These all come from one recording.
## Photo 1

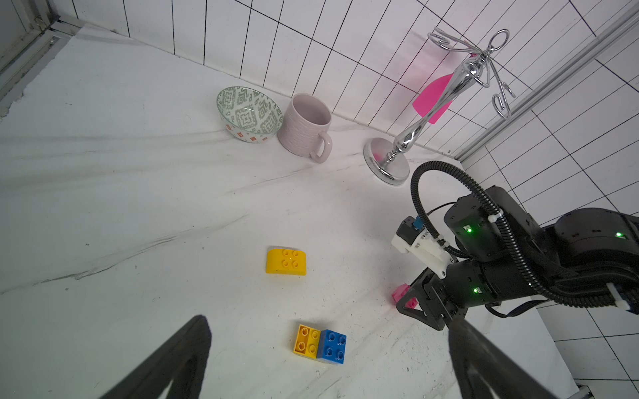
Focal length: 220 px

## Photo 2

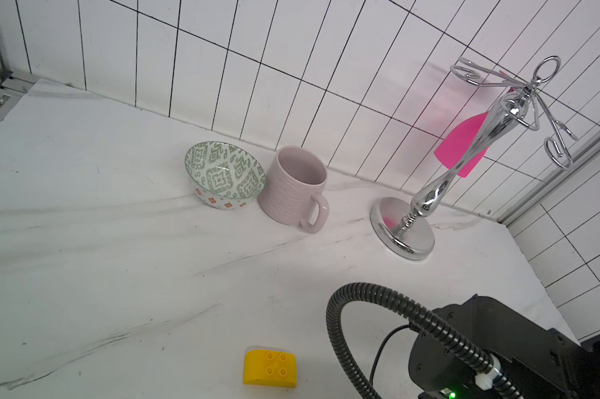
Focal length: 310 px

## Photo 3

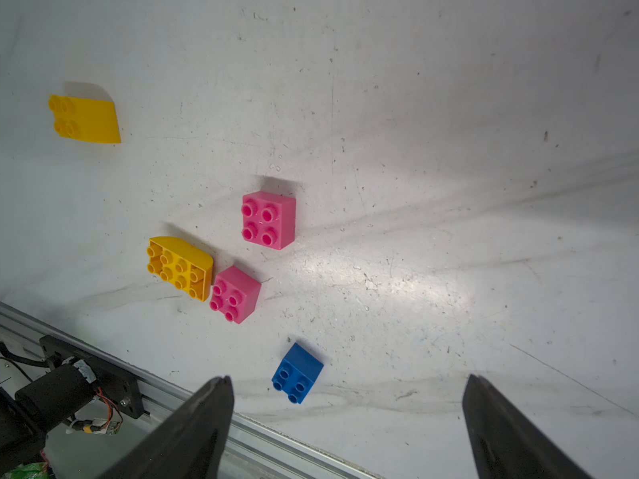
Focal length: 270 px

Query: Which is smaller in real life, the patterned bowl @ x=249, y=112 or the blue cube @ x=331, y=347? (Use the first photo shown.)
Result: The blue cube.
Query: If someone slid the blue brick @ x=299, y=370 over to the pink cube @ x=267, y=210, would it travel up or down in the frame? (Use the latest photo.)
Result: Up.
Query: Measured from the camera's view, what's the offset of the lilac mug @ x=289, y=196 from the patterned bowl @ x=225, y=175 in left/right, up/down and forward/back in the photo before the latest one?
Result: 4.0 in to the right, 1.3 in down, 0.5 in back.
